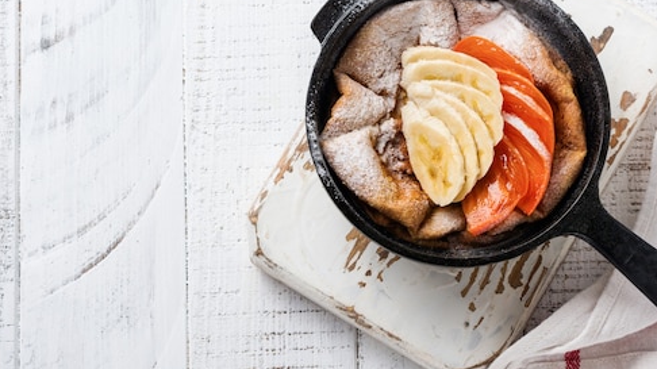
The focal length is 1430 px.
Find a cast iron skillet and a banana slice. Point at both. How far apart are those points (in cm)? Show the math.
Cast iron skillet: at (581, 191), depth ≈ 78.4 cm
Banana slice: at (454, 126), depth ≈ 76.8 cm
Offset across the image ≈ 7.9 cm
Depth offset = 78.4 - 76.8 = 1.6 cm
Straight-line distance = sqrt(offset across the image^2 + depth offset^2) = sqrt(7.9^2 + 1.6^2) = 8.1 cm
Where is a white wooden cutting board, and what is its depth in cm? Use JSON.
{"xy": [453, 295], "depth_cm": 87.4}
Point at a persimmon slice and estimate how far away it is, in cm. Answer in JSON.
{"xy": [496, 189], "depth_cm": 77.7}
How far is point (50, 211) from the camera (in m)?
0.91
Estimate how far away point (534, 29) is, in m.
0.81
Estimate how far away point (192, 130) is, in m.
0.91
